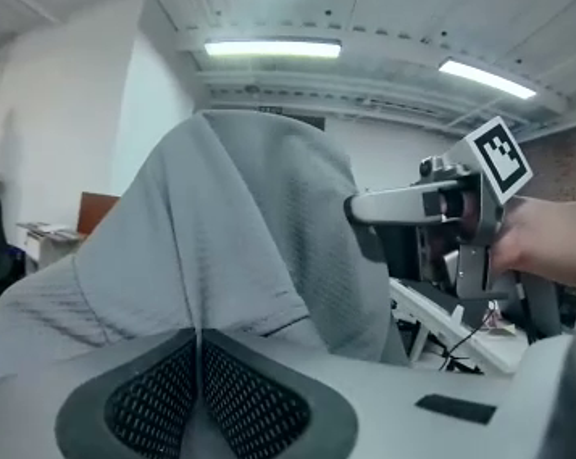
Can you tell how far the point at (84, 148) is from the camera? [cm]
Roughly 137.3 cm from the viewpoint.

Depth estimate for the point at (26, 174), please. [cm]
Maybe 134.0 cm.

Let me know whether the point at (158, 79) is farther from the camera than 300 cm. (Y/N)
N.

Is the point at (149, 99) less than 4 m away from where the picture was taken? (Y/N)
Y.

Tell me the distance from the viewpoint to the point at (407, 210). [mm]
About 192 mm.

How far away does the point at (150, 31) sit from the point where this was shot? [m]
I'd say 1.521 m.

